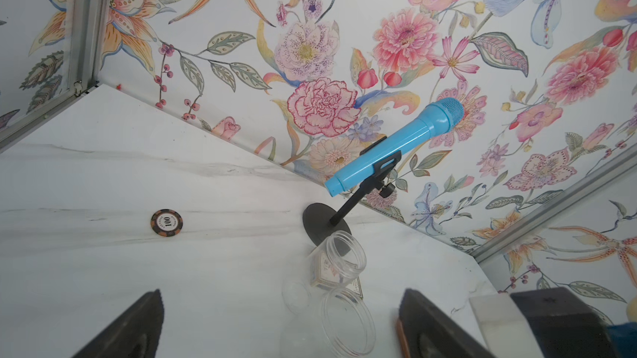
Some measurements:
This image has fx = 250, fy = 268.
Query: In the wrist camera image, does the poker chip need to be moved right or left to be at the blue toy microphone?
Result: right
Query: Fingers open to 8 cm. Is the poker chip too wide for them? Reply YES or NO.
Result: NO
